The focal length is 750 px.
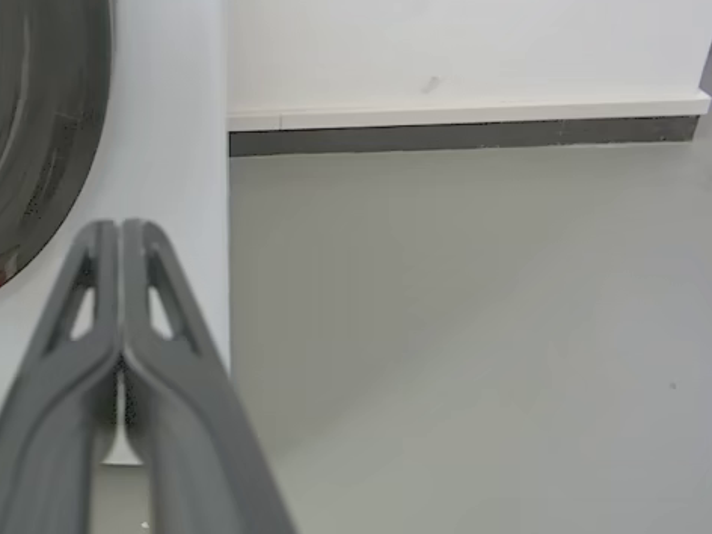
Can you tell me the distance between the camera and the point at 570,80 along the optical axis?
1156mm

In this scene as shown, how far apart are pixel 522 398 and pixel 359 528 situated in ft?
0.744

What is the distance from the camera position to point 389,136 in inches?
45.62

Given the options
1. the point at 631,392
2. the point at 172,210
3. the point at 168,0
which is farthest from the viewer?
the point at 631,392

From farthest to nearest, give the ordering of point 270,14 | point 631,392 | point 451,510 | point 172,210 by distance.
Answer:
point 270,14 → point 631,392 → point 451,510 → point 172,210

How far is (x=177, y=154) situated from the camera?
462 millimetres

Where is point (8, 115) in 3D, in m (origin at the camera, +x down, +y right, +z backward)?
(-0.087, -0.194, -0.391)

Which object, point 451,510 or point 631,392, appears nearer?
point 451,510

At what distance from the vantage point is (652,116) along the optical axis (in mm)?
1204

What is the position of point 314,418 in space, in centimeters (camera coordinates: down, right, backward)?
(14.8, -4.3, -77.6)

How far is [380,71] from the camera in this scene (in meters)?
1.095

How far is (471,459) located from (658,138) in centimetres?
66.9

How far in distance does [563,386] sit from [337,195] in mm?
388

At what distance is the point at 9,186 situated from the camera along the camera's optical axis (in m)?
0.414

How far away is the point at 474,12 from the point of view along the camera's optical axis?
1064 mm

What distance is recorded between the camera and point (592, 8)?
3.585 ft

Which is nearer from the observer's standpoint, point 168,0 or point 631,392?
point 168,0

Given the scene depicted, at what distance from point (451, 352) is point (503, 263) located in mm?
170

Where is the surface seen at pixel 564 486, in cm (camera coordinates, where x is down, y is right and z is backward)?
(18.8, 17.1, -75.3)

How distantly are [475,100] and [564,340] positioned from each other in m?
0.402

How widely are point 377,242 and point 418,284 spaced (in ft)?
0.286

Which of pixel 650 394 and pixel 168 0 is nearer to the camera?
pixel 168 0

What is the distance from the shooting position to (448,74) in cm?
111.7
